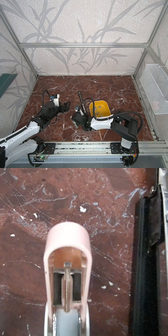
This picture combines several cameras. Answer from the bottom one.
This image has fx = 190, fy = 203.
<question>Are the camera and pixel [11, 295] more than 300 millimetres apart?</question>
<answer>no</answer>
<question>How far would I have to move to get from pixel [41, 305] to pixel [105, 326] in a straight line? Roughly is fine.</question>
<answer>Approximately 49 millimetres.</answer>
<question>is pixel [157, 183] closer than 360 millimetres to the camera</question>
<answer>yes</answer>
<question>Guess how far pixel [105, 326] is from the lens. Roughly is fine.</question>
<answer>Pixel [105, 326] sits about 141 millimetres away.</answer>
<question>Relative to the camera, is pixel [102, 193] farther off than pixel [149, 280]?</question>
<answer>yes</answer>
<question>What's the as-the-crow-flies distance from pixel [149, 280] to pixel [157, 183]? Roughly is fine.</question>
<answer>Approximately 69 millimetres.</answer>
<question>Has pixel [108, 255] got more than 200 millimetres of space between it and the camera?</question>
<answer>no</answer>
